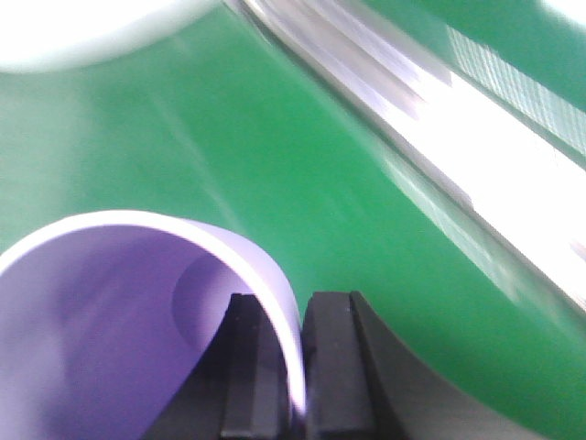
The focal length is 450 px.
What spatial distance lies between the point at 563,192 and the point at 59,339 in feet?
1.058

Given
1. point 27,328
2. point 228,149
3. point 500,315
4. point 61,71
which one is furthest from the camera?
point 61,71

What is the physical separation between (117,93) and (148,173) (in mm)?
102

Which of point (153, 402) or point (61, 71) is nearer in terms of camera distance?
point (153, 402)

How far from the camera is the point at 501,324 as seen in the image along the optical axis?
0.948 feet

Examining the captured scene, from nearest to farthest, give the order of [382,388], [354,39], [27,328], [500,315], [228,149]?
[382,388] → [27,328] → [500,315] → [228,149] → [354,39]

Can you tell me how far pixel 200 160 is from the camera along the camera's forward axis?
1.266ft

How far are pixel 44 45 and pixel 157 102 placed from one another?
0.392 feet

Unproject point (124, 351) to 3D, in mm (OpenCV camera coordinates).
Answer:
(-56, 49, 152)

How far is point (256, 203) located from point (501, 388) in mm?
208

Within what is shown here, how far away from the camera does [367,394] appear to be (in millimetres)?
81

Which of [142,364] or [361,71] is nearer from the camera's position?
[142,364]

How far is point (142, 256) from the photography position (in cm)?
14.7

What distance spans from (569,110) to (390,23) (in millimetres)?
169

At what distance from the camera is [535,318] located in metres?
0.287

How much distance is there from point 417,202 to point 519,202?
69mm

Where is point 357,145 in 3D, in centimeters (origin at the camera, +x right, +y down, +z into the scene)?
(5.3, -4.8, 36.5)

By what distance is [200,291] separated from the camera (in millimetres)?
184

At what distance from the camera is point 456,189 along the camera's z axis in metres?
0.333

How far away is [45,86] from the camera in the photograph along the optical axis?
0.453 m

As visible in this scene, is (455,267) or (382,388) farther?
(455,267)

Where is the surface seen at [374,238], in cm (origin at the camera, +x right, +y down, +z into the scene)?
(6.0, 2.5, 32.9)

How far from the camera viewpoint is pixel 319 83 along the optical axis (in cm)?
40.0
